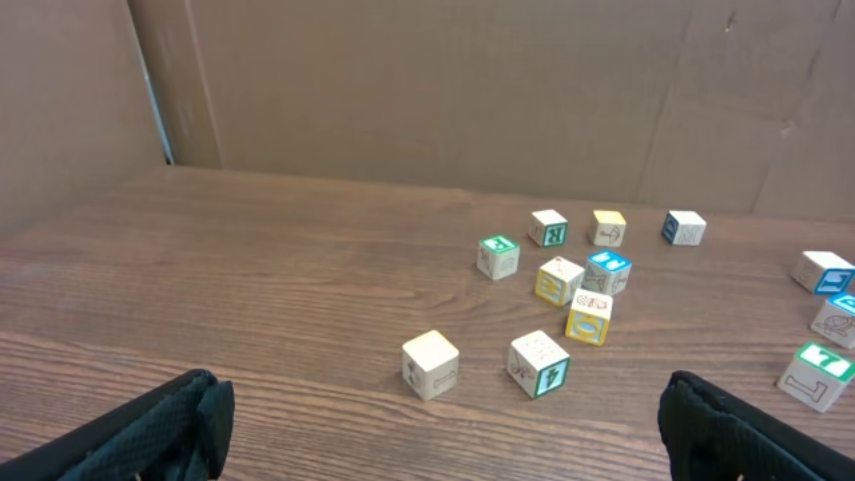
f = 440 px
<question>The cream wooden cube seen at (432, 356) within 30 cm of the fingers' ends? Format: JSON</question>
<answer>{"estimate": true}</answer>
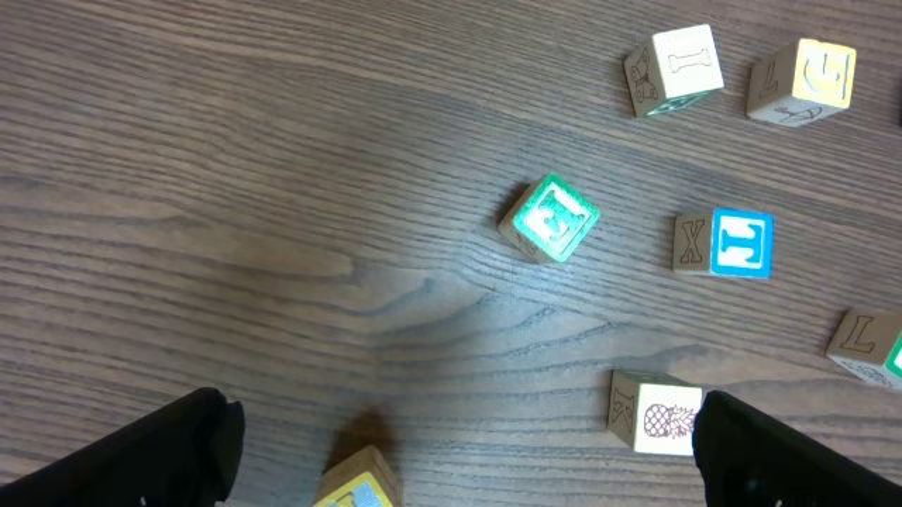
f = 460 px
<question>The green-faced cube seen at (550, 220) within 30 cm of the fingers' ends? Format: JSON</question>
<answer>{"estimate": true}</answer>
